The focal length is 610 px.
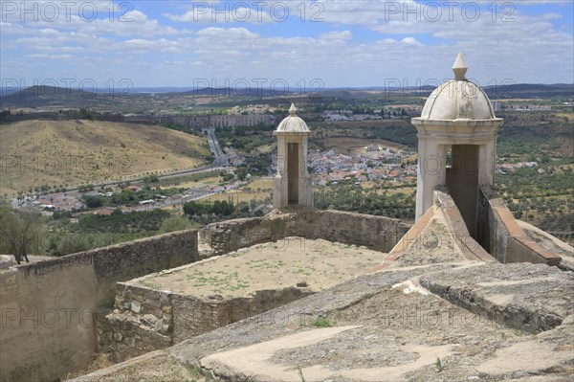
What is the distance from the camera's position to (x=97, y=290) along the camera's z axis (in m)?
10.6

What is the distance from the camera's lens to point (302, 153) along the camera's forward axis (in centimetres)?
1409

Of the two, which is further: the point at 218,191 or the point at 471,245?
the point at 218,191

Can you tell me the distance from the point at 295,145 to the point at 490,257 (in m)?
7.73

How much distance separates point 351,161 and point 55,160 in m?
28.7

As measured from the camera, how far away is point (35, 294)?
9812 mm

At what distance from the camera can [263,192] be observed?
46094mm

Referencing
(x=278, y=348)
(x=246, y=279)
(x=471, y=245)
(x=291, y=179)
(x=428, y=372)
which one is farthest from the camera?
(x=291, y=179)

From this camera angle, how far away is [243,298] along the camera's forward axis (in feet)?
31.0

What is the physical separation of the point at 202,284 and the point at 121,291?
1.32 metres

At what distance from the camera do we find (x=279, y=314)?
18.9 ft

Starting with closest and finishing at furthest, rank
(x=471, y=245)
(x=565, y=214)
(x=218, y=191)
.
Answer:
(x=471, y=245)
(x=565, y=214)
(x=218, y=191)

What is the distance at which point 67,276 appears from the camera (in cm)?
1019

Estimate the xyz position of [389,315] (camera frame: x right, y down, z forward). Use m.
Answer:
(0.83, 1.01, 4.97)

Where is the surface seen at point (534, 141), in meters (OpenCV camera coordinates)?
(24.66, -4.96, 61.12)

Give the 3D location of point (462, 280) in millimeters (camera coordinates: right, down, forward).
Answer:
(1475, 756, 5152)

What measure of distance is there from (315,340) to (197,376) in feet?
2.87

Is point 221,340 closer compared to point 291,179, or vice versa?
point 221,340

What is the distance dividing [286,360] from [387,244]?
878 centimetres

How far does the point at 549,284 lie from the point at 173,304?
6215mm

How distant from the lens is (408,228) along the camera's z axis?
12.0 meters

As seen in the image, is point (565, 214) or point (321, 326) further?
point (565, 214)

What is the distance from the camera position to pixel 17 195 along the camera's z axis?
45375 millimetres
